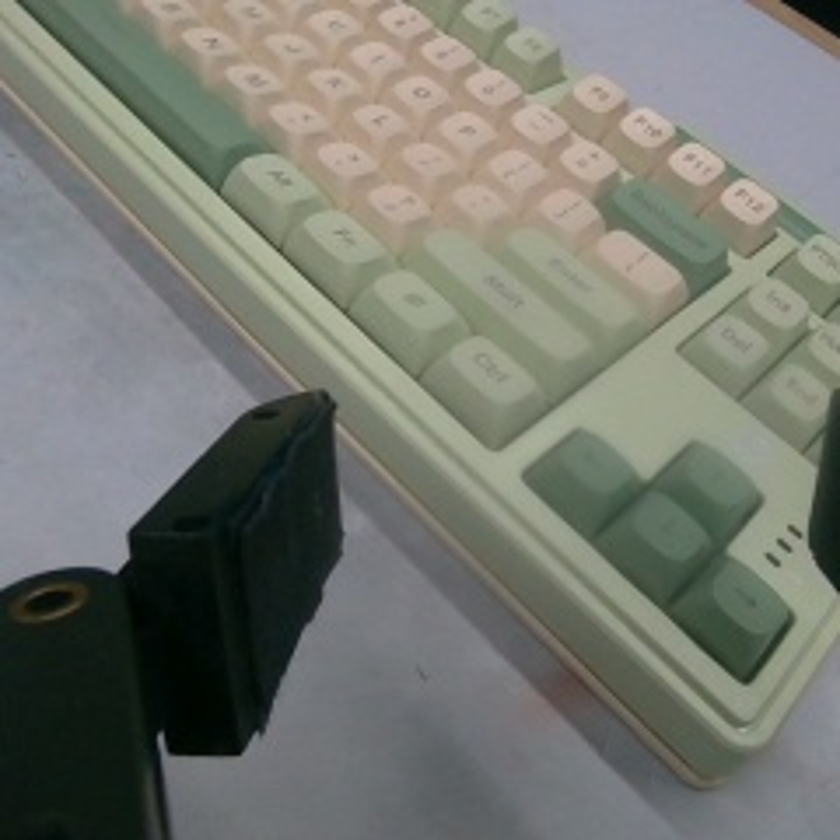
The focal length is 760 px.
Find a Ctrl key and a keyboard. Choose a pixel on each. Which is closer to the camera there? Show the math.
Ctrl key: pixel (488, 393), depth ≈ 15.5 cm
Keyboard: pixel (582, 323), depth ≈ 17.6 cm
Depths: 15.5 < 17.6
Closer: Ctrl key
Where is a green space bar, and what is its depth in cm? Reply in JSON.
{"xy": [204, 131], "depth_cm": 18.2}
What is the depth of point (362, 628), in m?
0.15
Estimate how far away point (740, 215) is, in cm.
21.0
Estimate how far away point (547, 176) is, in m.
0.20
